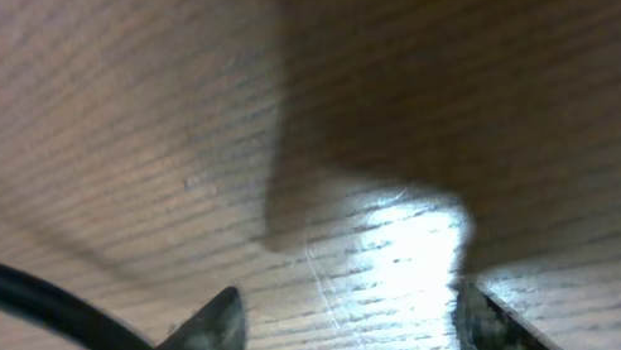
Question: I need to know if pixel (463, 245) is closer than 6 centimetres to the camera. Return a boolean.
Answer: false

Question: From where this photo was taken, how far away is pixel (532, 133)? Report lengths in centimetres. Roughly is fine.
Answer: The distance between the lens and pixel (532, 133) is 8 centimetres.

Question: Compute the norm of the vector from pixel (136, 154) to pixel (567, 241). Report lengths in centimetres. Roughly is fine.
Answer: The segment joining pixel (136, 154) and pixel (567, 241) has a length of 11 centimetres.

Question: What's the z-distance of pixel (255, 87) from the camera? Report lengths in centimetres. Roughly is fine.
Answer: Along the camera's viewing axis, pixel (255, 87) is 9 centimetres out.

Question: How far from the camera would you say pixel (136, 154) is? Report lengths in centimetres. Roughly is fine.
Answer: In camera coordinates, pixel (136, 154) has a depth of 11 centimetres.

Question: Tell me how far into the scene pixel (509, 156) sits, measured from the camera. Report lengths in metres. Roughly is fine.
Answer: The distance between the lens and pixel (509, 156) is 0.08 metres.

